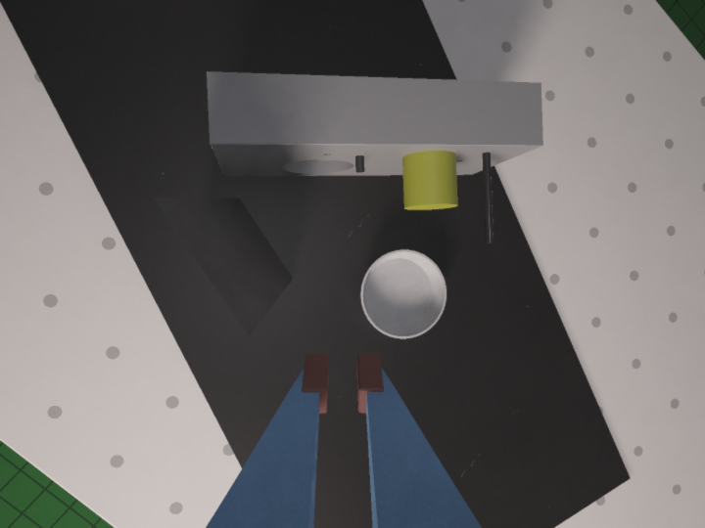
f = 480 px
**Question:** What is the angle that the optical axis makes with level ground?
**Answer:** about 79 deg

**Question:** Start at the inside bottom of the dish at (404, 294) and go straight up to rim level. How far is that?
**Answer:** about 14 mm

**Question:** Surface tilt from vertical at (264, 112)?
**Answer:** about 90 deg

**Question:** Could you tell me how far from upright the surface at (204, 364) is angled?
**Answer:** about 90 deg

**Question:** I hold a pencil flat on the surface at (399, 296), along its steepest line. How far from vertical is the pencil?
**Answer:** about 90 deg

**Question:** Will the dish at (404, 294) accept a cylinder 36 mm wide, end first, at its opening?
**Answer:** yep

